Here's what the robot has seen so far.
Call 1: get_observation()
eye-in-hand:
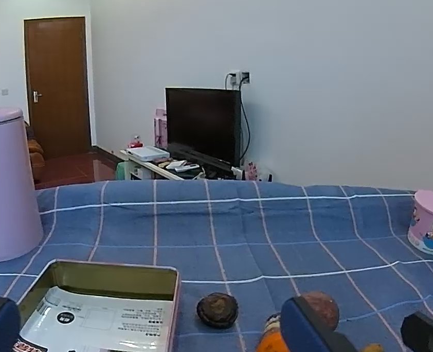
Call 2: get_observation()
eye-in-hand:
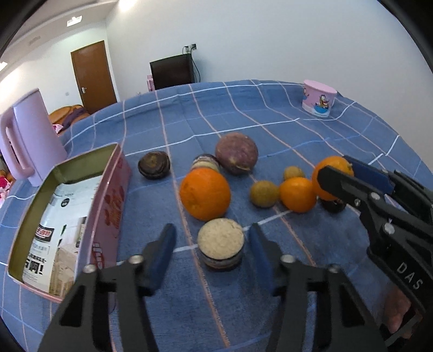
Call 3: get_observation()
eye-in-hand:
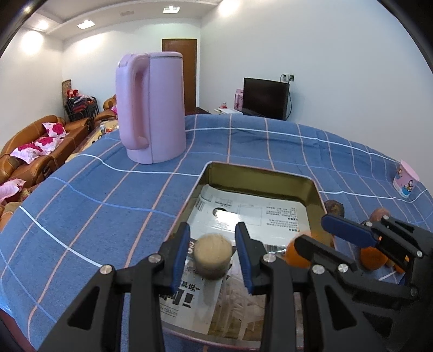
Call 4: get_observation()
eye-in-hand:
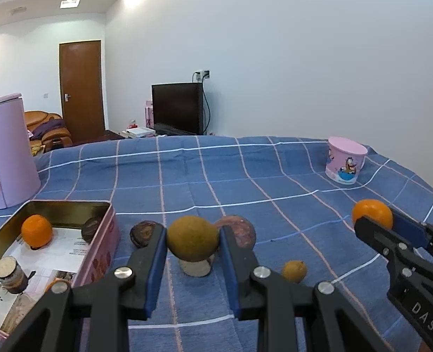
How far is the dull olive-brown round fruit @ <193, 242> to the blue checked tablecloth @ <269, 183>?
~33 centimetres.
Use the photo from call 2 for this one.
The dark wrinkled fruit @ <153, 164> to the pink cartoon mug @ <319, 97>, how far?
~42 centimetres.
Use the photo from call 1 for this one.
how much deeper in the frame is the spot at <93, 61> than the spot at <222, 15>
~210 centimetres.
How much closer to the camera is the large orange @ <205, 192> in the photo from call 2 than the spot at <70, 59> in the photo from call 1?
372 centimetres.
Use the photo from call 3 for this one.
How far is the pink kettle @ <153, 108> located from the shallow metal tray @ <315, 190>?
~28 centimetres.
